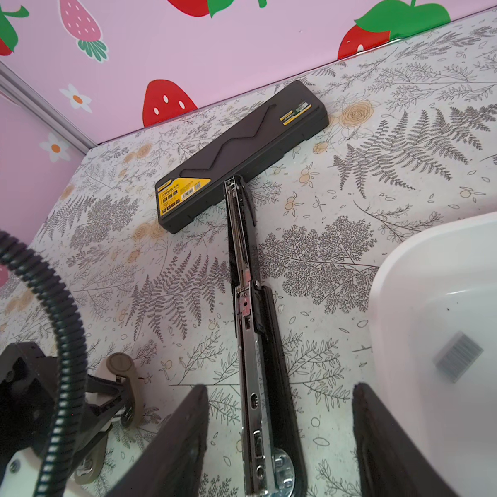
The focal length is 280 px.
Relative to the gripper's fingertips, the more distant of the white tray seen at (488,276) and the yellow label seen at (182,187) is the yellow label.
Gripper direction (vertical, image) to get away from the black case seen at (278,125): down.
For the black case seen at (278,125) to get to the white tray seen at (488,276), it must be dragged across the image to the right.
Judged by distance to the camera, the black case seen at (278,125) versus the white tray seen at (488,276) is farther.
